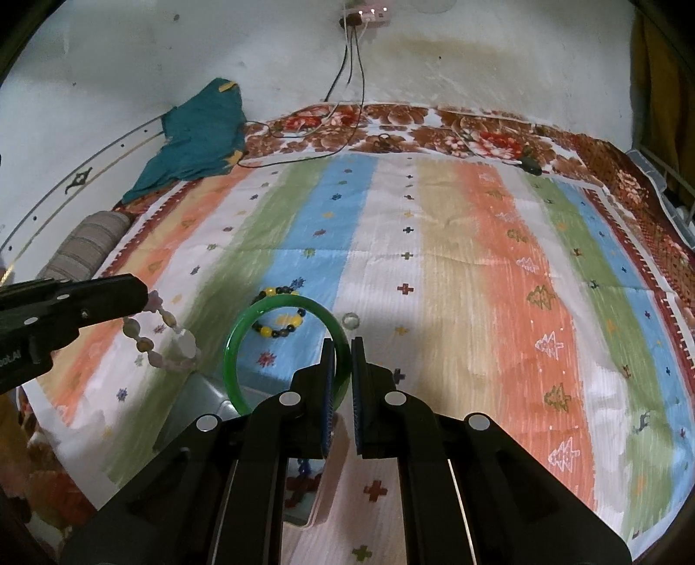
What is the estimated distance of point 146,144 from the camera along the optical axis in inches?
31.44

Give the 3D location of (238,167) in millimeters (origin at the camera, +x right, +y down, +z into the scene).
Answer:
(-323, -346, 698)

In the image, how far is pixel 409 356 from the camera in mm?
262

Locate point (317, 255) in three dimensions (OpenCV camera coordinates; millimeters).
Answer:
(-43, -42, 388)

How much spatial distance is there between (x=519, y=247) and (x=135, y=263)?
730 millimetres

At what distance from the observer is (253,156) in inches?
29.86

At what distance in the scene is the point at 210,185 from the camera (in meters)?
0.64

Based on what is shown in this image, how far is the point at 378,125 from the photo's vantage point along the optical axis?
0.76 metres

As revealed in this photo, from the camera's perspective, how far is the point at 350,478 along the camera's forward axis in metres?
0.18

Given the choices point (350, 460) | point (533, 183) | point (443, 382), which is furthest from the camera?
point (533, 183)

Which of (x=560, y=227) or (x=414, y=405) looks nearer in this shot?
(x=414, y=405)

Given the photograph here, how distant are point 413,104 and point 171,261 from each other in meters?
0.88

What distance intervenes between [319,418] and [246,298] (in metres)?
0.30

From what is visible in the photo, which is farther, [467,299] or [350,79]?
[350,79]

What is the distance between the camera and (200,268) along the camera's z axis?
0.39 m

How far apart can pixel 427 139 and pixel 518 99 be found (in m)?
0.45

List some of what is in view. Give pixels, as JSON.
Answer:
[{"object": "striped bolster", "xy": [82, 247]}, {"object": "pale pink beaded bracelet", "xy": [170, 337]}, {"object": "green bangle", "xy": [234, 343]}]

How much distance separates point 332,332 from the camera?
12.4 cm
